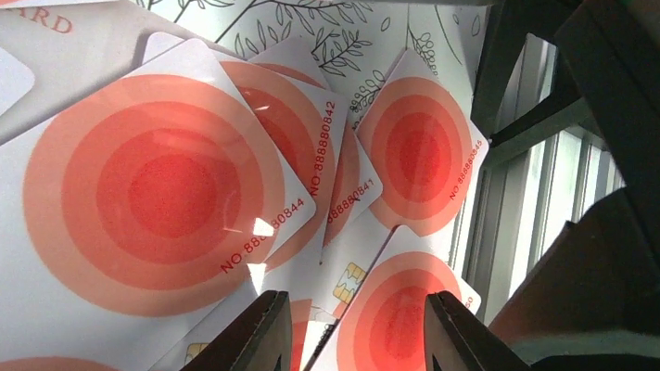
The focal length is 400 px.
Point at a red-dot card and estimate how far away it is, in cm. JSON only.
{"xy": [125, 204], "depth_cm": 8.6}
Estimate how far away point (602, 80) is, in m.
0.07
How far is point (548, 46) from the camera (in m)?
0.18
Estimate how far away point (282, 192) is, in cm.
10.6
